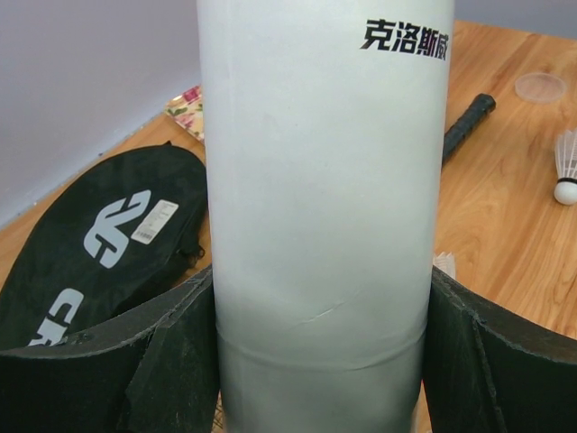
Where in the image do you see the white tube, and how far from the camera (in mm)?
(325, 180), 83 mm

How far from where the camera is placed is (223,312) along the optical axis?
0.336 feet

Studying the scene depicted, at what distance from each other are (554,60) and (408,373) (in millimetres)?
658

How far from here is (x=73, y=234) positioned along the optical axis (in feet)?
1.69

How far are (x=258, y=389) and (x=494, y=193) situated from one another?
41.8 cm

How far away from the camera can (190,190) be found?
0.50 metres

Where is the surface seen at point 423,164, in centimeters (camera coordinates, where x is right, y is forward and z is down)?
(3.2, 9.0, -1.2)

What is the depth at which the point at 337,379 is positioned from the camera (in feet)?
0.30

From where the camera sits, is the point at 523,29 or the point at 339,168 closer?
the point at 339,168

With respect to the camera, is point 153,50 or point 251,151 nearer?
point 251,151

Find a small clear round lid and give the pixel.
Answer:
(541, 87)

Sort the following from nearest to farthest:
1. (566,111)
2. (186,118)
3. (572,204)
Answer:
(572,204)
(566,111)
(186,118)

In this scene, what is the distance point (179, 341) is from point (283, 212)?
4.1 centimetres

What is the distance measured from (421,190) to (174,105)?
645 mm

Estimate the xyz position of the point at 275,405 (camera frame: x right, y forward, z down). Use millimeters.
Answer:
(-3, 95, 46)

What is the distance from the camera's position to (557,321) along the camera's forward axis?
324mm

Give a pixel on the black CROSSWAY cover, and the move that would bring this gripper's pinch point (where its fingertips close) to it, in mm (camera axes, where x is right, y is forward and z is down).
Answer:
(100, 253), offset (-237, 339, 25)

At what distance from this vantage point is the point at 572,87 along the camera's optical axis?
514mm

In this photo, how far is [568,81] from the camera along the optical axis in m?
0.52

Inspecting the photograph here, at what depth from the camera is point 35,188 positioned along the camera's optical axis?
0.60 meters
